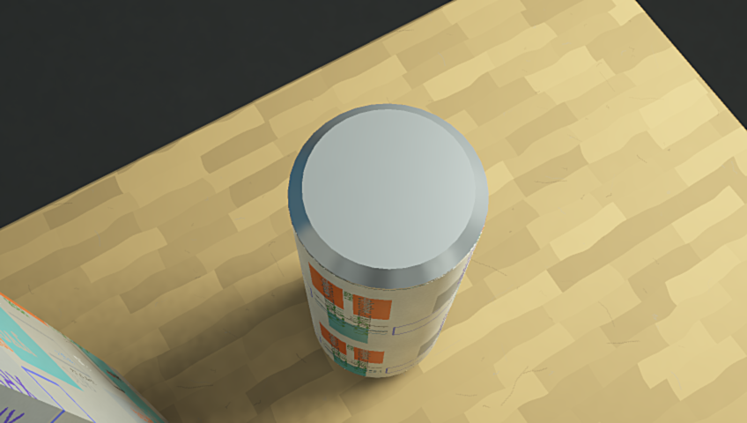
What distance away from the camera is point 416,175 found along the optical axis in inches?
8.29

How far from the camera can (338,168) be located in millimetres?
211

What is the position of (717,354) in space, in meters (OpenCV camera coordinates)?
(0.141, 0.058, 0.330)

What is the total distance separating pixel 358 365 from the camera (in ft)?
0.992

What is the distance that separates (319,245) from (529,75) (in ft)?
0.677

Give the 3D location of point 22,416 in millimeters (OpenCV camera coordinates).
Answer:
(-56, 33, 129)

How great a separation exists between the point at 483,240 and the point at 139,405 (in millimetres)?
156

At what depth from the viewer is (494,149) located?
1.191 feet

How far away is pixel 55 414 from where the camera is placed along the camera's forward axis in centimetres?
13.9

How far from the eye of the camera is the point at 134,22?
3.976 ft

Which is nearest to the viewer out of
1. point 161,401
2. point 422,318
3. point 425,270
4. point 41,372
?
point 41,372

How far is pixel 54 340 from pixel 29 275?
0.125 m

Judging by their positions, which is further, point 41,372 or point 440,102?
point 440,102

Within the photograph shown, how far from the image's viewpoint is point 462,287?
0.339 meters

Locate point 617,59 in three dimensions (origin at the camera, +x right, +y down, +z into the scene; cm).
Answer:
(11.5, -7.2, 38.1)

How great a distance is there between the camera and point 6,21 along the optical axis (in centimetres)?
120.8

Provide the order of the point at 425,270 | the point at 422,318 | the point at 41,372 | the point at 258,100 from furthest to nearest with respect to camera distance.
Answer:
the point at 258,100
the point at 422,318
the point at 425,270
the point at 41,372

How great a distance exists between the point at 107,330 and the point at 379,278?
171 millimetres

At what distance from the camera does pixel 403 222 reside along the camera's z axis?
20.6cm

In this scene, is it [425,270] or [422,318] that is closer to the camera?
[425,270]

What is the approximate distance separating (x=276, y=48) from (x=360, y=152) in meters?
1.023

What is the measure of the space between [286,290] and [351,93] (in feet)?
0.319

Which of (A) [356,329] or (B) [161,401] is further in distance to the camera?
(B) [161,401]
